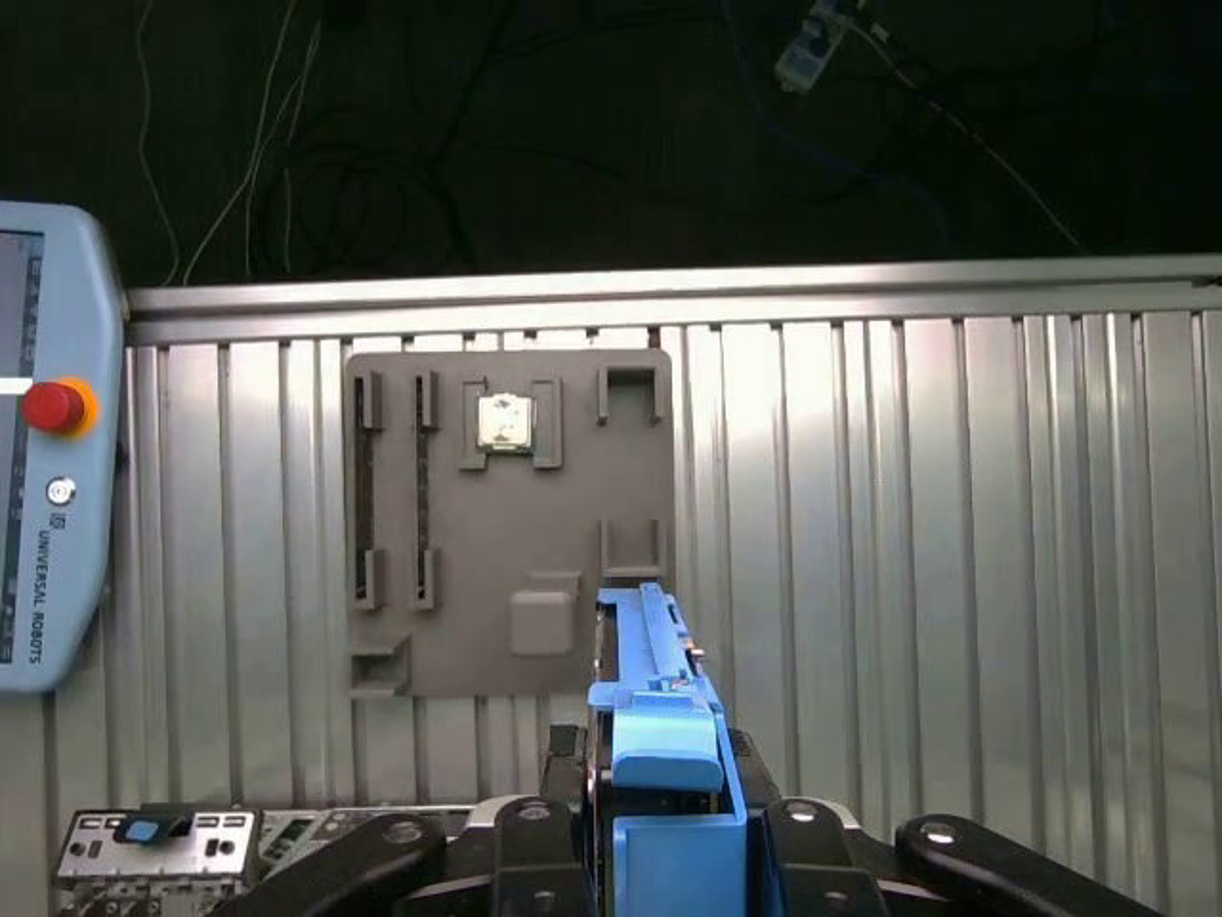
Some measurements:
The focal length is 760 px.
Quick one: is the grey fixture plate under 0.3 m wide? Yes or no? yes
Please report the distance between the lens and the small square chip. about 0.468 m
